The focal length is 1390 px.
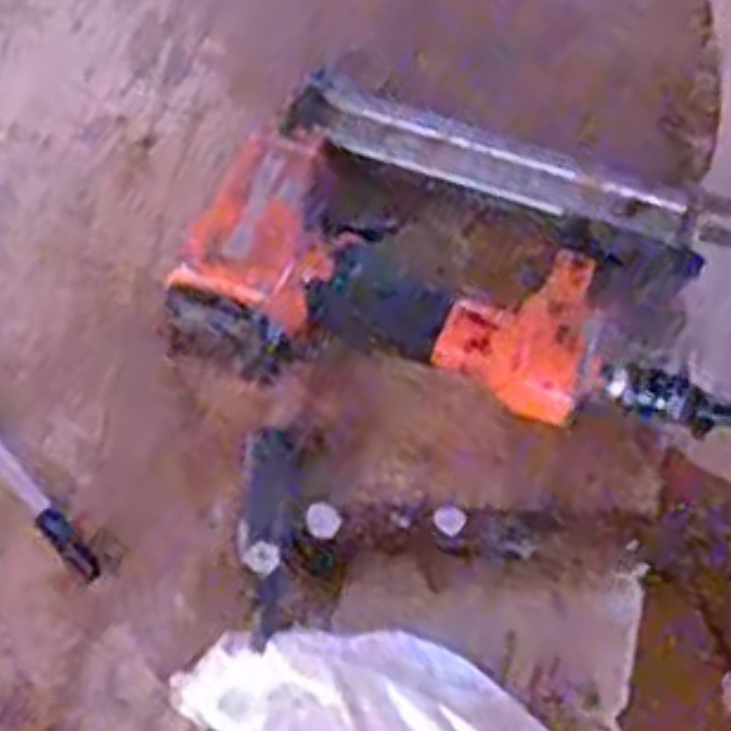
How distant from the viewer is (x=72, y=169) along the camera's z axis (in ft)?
2.418

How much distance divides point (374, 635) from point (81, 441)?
170 millimetres

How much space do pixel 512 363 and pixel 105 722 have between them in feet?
0.783

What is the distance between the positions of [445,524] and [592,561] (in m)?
0.068

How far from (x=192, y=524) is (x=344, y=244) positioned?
5.76 inches

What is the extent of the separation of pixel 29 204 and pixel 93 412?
143mm

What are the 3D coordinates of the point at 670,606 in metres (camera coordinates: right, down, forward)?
(0.135, 0.107, 0.615)

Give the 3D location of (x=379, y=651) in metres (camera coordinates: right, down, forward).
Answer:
(0.006, 0.116, 0.564)

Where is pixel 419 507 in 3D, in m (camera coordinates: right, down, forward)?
(0.024, 0.063, 0.621)

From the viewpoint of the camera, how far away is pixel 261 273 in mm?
636

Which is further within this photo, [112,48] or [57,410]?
[112,48]

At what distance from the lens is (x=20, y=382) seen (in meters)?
0.661

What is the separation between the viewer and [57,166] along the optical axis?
737mm

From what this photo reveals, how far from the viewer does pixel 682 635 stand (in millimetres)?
611

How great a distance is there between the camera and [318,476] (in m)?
0.615

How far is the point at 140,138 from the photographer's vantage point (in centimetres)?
73.7

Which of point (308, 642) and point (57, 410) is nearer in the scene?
point (308, 642)

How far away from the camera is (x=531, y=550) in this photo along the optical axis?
0.622 m

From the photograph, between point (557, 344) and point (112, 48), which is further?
point (112, 48)

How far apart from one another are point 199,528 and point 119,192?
19.6 cm

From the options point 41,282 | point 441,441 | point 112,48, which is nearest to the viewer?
point 441,441

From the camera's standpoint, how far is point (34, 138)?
751 mm

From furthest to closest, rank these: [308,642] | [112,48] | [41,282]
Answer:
[112,48]
[41,282]
[308,642]
